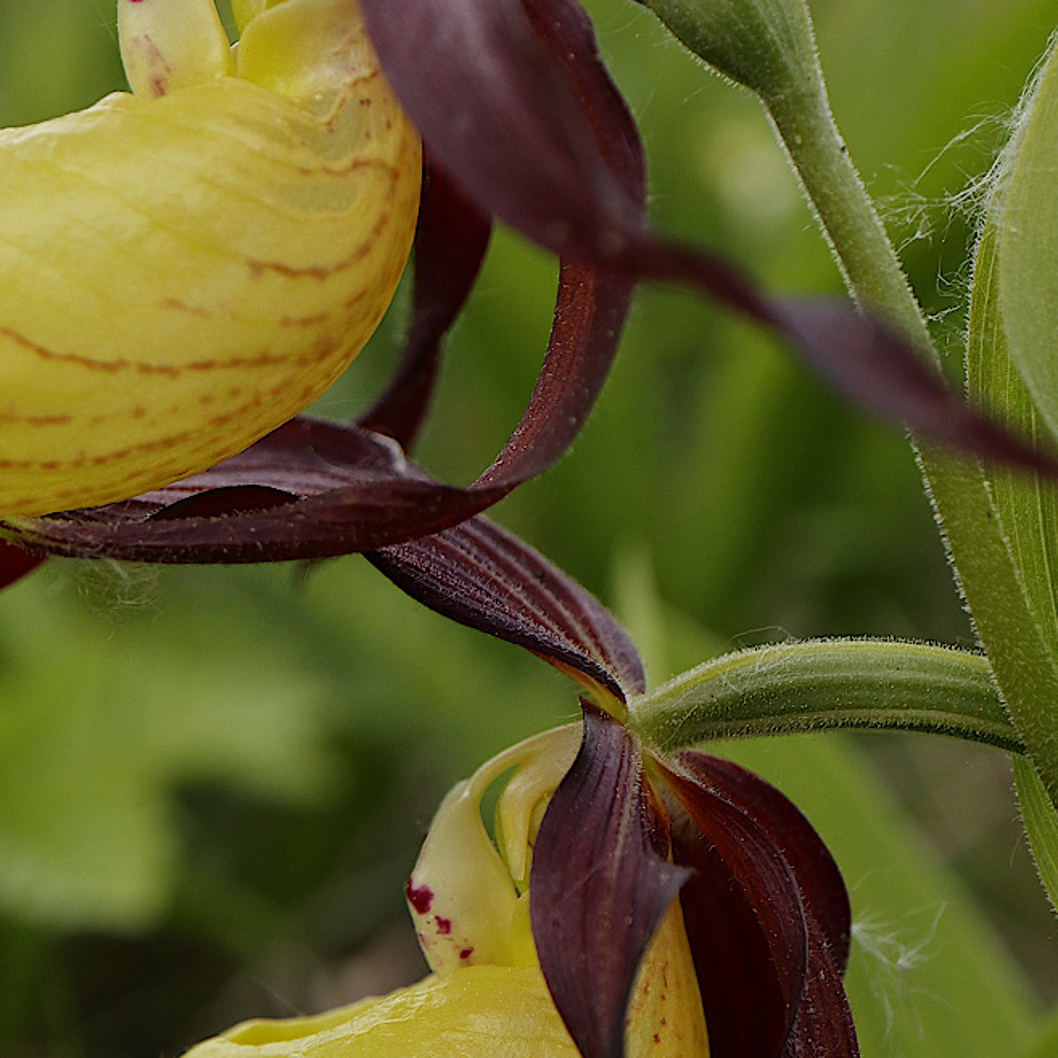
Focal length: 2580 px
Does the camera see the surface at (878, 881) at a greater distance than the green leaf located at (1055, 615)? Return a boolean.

True

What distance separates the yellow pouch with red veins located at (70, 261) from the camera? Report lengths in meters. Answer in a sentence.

The yellow pouch with red veins located at (70, 261) appears at a camera distance of 0.114 meters.

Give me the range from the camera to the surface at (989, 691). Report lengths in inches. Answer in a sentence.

The surface at (989, 691) has a depth from the camera of 4.7 inches.

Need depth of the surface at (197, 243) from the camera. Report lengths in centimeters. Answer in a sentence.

Looking through the camera, the surface at (197, 243) is about 11.6 centimeters away.

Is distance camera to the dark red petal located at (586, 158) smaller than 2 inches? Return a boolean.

False

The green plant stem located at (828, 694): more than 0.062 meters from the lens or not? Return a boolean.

True

